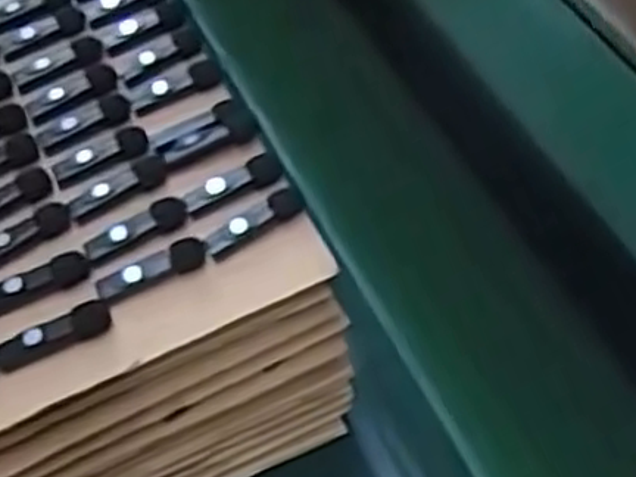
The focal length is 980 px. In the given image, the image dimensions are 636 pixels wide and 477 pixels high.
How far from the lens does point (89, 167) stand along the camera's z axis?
24.70 inches

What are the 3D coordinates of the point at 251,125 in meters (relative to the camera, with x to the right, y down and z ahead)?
(-0.043, -0.073, 0.629)

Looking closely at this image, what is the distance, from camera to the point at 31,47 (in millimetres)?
696

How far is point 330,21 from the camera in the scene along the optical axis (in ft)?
4.011

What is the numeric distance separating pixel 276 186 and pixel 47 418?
0.188 metres

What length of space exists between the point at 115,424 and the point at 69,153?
6.94 inches

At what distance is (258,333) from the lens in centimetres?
58.8

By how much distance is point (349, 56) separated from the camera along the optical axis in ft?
4.005

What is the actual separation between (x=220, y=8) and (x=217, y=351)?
0.735 m

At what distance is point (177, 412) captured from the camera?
61.1 centimetres

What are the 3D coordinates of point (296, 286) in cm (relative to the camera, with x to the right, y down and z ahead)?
(-1.2, 2.8, 56.7)

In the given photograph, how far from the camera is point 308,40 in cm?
123.2

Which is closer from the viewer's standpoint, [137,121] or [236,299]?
[236,299]

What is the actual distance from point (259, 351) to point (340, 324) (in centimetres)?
5.6

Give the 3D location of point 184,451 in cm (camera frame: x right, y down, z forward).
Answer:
(-8.8, 14.0, 65.2)

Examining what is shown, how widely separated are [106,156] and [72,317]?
0.400 ft

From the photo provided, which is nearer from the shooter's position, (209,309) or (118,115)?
(209,309)

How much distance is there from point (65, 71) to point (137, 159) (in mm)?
104

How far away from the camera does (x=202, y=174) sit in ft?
2.009

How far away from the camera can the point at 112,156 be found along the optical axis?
2.062 ft

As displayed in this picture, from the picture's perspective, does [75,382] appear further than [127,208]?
No
